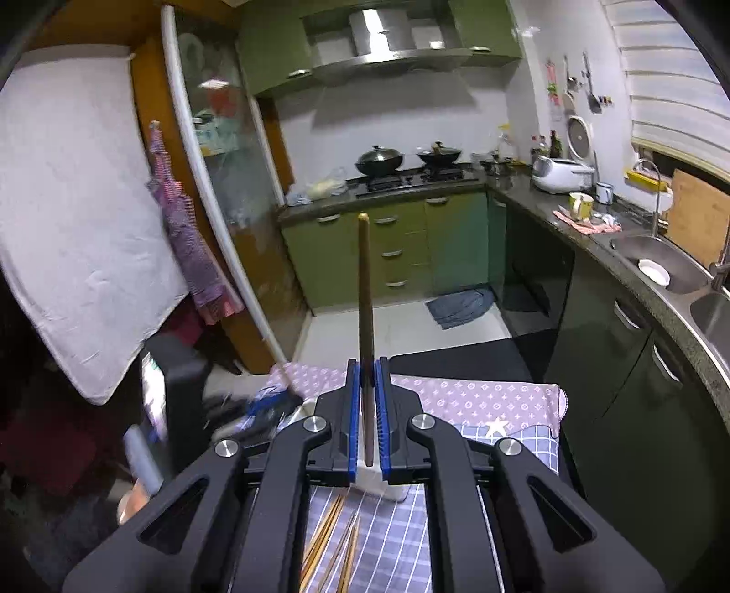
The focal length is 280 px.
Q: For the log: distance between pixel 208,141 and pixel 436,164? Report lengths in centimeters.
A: 133.6 cm
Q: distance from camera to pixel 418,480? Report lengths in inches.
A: 2.7 in
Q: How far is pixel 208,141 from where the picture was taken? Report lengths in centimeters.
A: 100.6 cm
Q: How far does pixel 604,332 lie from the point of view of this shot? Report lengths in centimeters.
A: 60.3 cm
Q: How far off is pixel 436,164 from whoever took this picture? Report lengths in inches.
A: 63.0 in
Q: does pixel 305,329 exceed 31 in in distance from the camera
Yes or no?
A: yes
